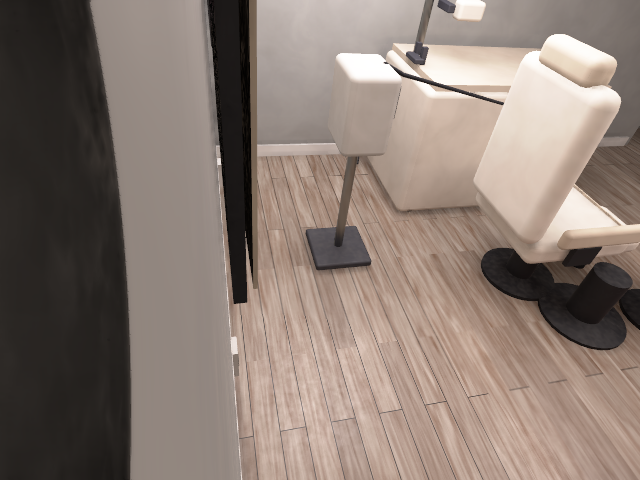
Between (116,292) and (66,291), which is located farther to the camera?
(116,292)

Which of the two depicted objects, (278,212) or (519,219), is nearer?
(519,219)

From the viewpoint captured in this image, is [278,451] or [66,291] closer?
[66,291]

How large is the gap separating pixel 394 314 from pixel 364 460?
3.301 ft

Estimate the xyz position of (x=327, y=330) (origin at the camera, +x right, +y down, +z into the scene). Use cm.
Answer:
(4.9, 59.4, 270.9)

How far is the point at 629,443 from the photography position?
2329 mm

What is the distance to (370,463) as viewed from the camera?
2115 mm

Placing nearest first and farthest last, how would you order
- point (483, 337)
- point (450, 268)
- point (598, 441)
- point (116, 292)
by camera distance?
point (116, 292)
point (598, 441)
point (483, 337)
point (450, 268)

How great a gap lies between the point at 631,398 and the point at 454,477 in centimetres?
133.4

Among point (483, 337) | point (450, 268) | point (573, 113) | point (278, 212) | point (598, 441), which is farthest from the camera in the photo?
point (278, 212)

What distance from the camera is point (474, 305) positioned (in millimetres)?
2999

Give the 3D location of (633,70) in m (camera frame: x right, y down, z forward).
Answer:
(3.497, -1.891, 4.606)

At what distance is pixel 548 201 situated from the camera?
2300 mm

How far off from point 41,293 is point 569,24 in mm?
5139

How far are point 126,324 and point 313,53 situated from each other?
380.1 centimetres

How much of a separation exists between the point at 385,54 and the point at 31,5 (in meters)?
4.077

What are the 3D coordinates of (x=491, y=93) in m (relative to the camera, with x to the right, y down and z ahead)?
(1.307, -1.117, 3.147)

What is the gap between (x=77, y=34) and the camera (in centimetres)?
27.5

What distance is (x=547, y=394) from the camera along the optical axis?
251.2 centimetres

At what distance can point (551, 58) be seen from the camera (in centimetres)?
217.1

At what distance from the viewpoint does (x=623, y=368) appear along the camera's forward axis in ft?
8.890

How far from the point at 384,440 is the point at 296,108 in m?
3.033

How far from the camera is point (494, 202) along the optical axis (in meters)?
2.712
